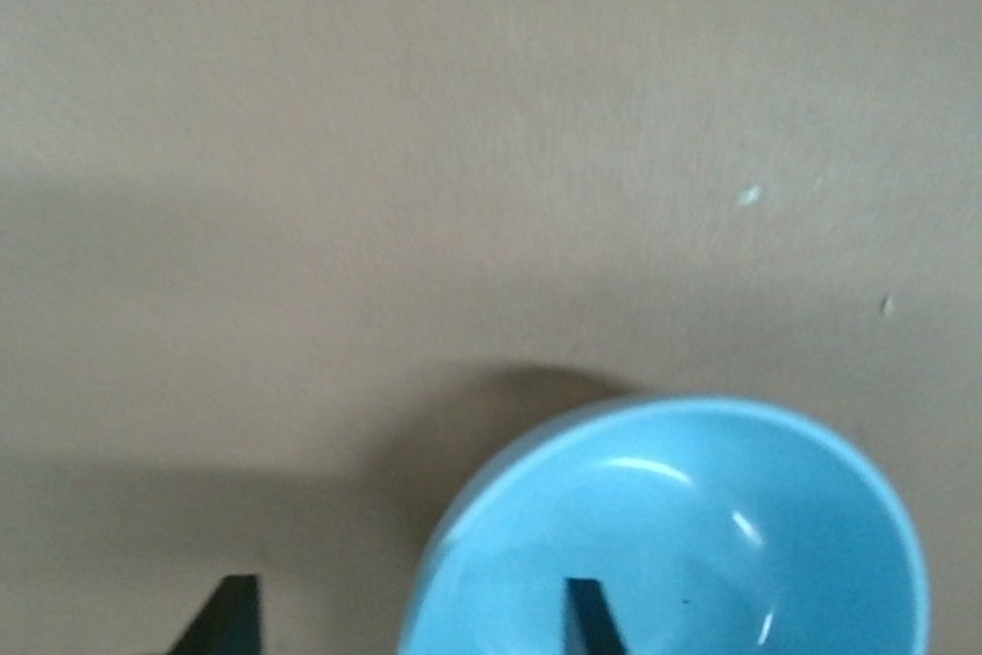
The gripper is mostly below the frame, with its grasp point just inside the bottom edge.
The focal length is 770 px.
How far away is the blue bowl at [748, 523] from the hand's fingertips? (in inches) Return JSON.
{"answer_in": 4.0}
